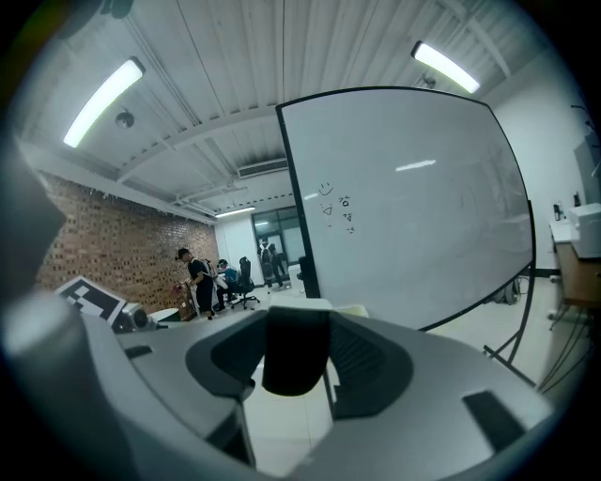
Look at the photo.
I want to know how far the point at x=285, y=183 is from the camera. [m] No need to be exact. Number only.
3.1

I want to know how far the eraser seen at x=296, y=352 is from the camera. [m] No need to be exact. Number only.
0.1

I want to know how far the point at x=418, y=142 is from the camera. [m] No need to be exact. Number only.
0.3

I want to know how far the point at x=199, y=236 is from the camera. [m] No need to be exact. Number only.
3.4

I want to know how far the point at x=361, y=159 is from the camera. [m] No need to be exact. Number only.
0.4

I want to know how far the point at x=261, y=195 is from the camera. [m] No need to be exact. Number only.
3.5

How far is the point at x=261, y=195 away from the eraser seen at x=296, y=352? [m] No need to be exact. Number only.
3.7

